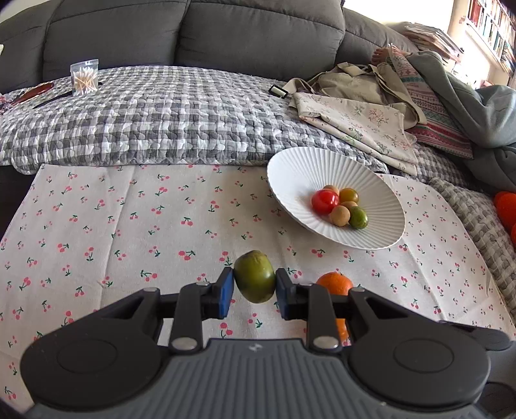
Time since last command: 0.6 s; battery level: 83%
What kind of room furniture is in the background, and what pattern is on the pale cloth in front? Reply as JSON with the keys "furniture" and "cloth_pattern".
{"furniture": "sofa", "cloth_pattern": "small flowers"}
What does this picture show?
A black gripper holds a round green item above a flower-patterned cloth, with a white bowl of small round items nearby and a sofa behind.
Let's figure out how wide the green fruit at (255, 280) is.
2.5 cm.
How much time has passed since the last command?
It has been 0.6 s since the last command.
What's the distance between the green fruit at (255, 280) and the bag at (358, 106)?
59.4 cm.
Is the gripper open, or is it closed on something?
Closed on something
